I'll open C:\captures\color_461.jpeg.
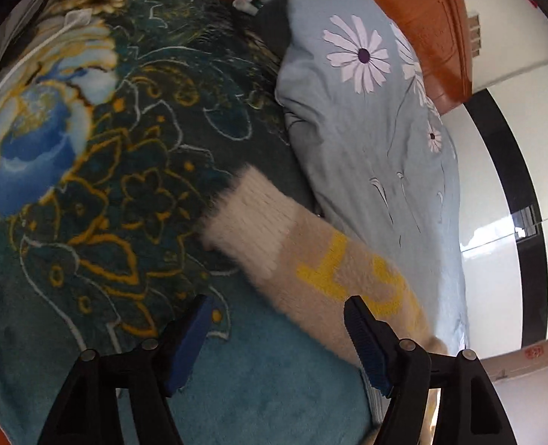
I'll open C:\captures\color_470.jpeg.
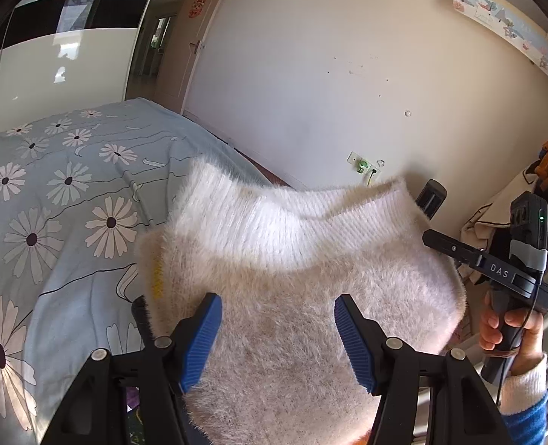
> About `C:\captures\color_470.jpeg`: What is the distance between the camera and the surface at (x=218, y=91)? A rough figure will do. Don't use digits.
two hundred twenty-three centimetres
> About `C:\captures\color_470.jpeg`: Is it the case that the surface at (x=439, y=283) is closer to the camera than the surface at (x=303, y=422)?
no
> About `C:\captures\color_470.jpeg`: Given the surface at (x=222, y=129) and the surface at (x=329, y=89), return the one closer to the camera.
the surface at (x=329, y=89)
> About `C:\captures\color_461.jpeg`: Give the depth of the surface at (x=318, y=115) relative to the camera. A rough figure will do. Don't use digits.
twenty-six centimetres
